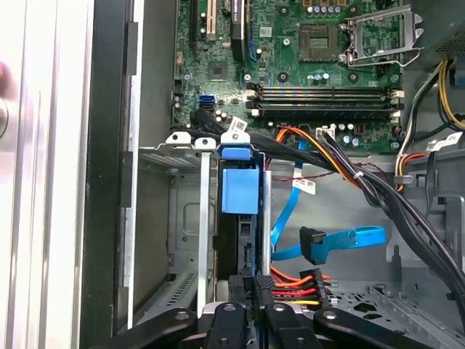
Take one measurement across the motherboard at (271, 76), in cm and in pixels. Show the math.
Physical span ≈ 24.3 cm
Endpoints: (174, 76), (400, 76)
Apparent span = 400 − 174 = 226 px
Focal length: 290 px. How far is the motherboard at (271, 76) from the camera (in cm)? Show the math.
Depth = focal length × physical span ÷ apparent span = 290 × 24.3 ÷ 226 = 31.2 cm
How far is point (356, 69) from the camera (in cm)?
30.8
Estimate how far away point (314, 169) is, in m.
0.323
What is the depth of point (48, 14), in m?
0.354
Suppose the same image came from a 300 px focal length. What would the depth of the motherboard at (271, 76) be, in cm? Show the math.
Depth = focal length × physical span ÷ apparent span = 300 × 24.3 ÷ 226 = 32.3 cm
